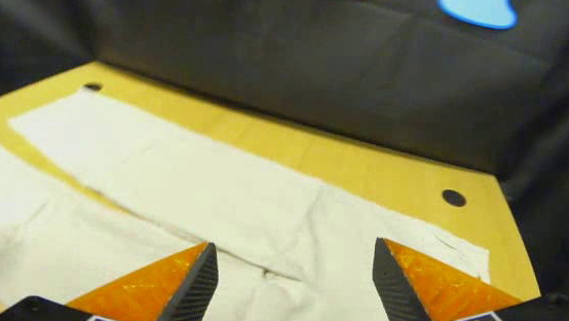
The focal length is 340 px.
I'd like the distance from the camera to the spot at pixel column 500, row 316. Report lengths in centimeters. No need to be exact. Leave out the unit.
7
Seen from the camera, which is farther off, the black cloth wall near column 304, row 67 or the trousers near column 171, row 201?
black cloth wall
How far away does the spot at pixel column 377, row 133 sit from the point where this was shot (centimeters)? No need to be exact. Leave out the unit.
64
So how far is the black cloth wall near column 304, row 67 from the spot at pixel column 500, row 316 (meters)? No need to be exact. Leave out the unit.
0.58
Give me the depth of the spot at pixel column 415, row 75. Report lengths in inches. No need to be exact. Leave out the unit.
22
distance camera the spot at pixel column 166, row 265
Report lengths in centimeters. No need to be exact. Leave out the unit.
13
